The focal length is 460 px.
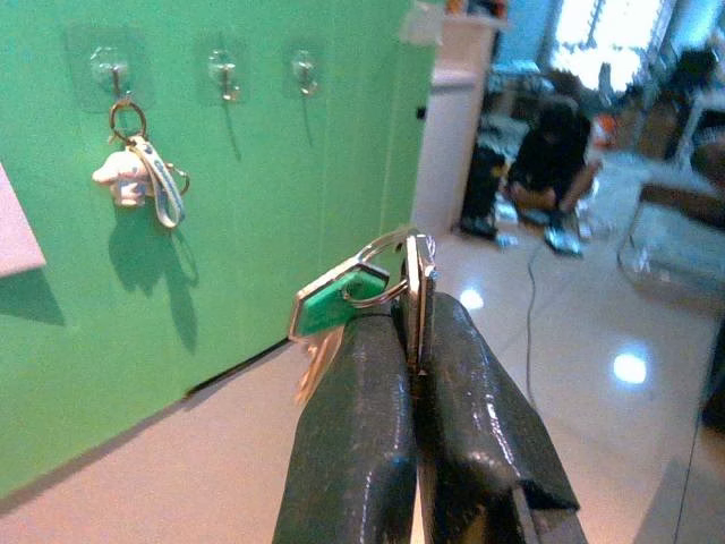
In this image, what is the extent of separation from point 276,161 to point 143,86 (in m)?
0.133

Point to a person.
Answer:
(556, 146)

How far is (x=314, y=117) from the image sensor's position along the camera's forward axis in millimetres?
425

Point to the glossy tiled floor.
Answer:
[565, 328]

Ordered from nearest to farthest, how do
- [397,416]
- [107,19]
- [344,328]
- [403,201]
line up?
[397,416]
[344,328]
[107,19]
[403,201]

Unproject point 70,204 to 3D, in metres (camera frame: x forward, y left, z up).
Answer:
(0.278, 0.181, 0.041)

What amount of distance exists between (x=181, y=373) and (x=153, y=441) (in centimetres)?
6.8

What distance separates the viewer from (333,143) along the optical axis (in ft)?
1.503

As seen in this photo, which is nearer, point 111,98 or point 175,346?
point 111,98

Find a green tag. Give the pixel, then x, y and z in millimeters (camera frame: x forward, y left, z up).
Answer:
[340, 297], at (94, 6, -5)

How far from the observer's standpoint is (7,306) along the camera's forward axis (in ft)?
0.883

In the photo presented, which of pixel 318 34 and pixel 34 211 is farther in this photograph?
pixel 318 34

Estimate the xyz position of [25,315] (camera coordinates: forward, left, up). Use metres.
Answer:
(0.279, 0.209, -0.027)

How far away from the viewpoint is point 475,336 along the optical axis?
3.05 inches

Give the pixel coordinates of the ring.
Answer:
(399, 257)

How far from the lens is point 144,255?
1.082ft

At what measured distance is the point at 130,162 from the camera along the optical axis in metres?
0.283

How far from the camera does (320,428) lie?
0.064 meters

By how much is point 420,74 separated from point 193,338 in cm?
38.5

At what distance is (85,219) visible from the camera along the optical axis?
28.8 centimetres

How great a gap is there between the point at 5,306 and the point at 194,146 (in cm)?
15.5
